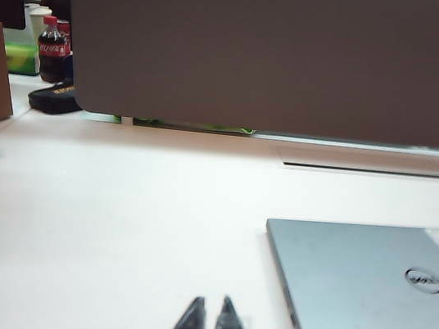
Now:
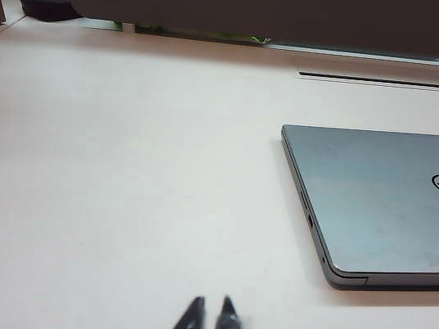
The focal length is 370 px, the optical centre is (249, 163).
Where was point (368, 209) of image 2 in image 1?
[346, 306]
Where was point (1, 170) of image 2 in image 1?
[1, 270]
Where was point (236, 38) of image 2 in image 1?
[226, 129]
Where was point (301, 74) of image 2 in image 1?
[285, 164]
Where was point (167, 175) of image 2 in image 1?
[157, 272]
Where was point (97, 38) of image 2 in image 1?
[97, 131]
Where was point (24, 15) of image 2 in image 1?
[29, 108]
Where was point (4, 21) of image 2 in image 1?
[11, 114]
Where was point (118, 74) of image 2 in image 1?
[115, 167]
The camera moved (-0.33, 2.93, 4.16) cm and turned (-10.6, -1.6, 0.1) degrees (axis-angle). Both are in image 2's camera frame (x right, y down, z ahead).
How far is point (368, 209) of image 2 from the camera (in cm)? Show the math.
In image 1: (346, 306)
Lens distortion: small
Corrected for the turn = (346, 306) rotated by (10.6, 1.6, -0.1) degrees = (352, 232)
Disparity in y = 232 - 209 = 23 px
Pixels from centre = 232 - 163 = 69 px
Depth = (focal length * move down - pixels from centre * move ahead) / disparity = (370 * 2.93 - 69 * 4.16) / 23 = (1084.1 - 287.04) / 23 = 797.06 / 23 = 34.7 cm
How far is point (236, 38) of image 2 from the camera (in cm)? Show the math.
In image 1: (226, 129)
Lens distortion: small
Corrected for the turn = (226, 129) rotated by (10.6, 1.6, -0.1) degrees = (236, 58)
Disparity in y = 58 - 38 = 20 px
Pixels from centre = 58 - 163 = -105 px
Depth = (focal length * move down - pixels from centre * move ahead) / disparity = (370 * 2.93 - (-105) * 4.16) / 20 = (1084.1 - (-436.8)) / 20 = 1520.9 / 20 = 76.0 cm
